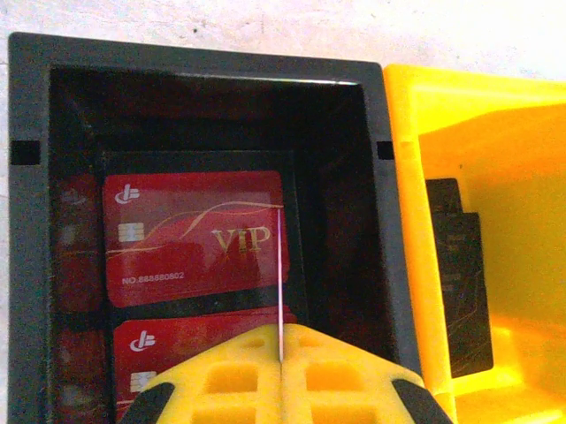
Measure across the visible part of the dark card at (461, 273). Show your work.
Real size ≈ 9.7 cm
Edges: (455, 214), (472, 373)
Size in the image = sqrt((472 - 455)^2 + (373 - 214)^2) = 160 px
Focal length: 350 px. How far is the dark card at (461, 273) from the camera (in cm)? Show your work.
Depth = focal length * real size / size in the image = 350 * 9.7 / 160 = 21.2 cm
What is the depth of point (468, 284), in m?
0.21
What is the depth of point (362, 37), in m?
0.23
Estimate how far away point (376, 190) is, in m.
0.12
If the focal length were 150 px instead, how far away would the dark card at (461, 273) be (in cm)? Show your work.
Depth = focal length * real size / size in the image = 150 * 9.7 / 160 = 9.1 cm
